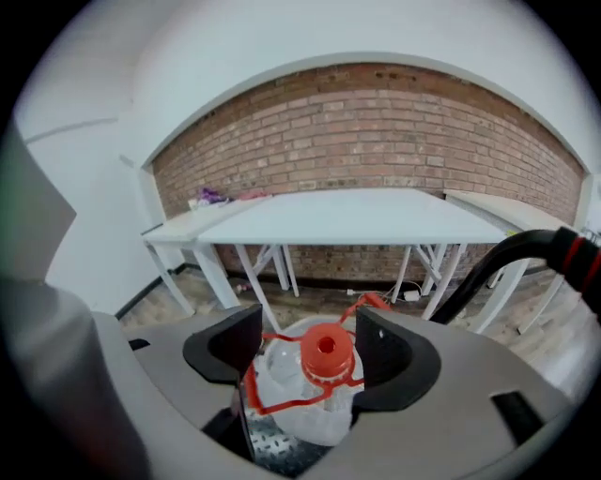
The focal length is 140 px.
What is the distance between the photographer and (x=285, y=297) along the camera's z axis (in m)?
1.093

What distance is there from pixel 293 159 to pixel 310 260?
68.5cm

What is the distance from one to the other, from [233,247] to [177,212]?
2.801 ft

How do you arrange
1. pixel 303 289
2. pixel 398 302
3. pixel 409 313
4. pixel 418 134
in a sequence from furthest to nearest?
1. pixel 303 289
2. pixel 398 302
3. pixel 409 313
4. pixel 418 134

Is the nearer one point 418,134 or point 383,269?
point 418,134

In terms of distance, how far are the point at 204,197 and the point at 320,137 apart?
34.69 inches

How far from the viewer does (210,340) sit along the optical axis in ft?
0.143

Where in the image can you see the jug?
[300,411]

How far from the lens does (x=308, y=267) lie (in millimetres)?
1081

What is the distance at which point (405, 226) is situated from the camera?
0.253 m

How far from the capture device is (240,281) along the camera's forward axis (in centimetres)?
133.2

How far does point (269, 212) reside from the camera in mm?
489

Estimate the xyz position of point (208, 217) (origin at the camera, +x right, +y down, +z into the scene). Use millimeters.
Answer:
(-439, -102, 565)

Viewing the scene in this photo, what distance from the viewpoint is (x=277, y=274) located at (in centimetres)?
120.3

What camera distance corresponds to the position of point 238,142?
774 millimetres

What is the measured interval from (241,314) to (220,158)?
1.163m

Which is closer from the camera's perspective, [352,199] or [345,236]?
[345,236]

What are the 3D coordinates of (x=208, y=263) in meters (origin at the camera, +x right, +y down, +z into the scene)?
(-0.356, 0.089, 0.459)
